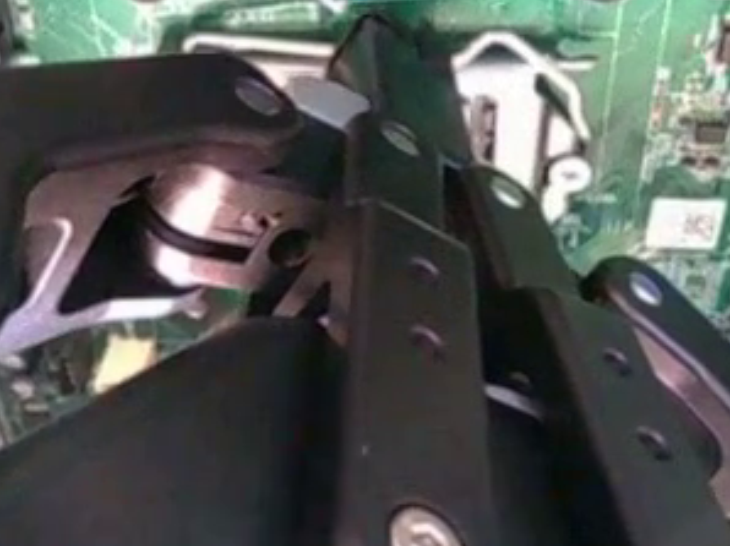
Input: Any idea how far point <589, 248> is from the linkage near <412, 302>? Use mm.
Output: 105 mm.
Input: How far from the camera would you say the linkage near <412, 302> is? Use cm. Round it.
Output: 9 cm.
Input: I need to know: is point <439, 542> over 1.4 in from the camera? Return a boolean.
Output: True
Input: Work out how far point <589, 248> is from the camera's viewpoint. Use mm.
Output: 187 mm.
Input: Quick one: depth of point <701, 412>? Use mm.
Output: 110 mm.
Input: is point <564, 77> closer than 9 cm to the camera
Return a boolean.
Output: False
